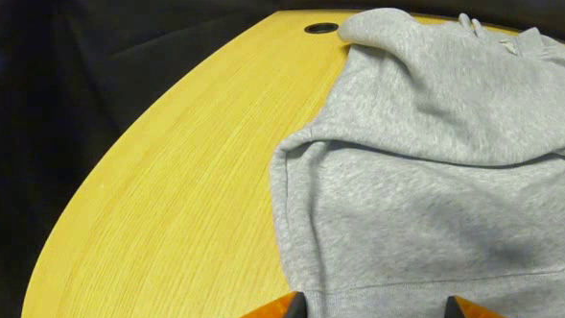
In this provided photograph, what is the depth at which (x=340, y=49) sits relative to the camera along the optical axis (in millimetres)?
368

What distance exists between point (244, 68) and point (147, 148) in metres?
0.164

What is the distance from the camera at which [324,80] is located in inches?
12.19

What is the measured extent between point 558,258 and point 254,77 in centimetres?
34.3

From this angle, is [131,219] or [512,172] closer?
[512,172]

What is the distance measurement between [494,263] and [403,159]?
0.094m

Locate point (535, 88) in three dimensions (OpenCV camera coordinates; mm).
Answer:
(221, -81, 202)

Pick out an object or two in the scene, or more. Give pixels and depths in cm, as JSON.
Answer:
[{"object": "wooden table", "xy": [169, 215], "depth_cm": 21.5}]

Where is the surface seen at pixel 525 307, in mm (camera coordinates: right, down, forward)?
(113, 84, 98)

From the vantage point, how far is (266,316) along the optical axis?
4.68 inches

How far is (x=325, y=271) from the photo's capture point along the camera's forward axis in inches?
5.97

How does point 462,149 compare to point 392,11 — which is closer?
point 462,149

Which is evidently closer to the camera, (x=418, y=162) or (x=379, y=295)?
(x=379, y=295)

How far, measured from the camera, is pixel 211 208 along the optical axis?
0.691ft

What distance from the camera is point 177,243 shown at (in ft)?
0.640

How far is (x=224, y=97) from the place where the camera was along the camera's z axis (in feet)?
1.062

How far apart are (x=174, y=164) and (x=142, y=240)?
0.261 ft

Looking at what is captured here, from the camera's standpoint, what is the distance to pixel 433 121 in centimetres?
19.4
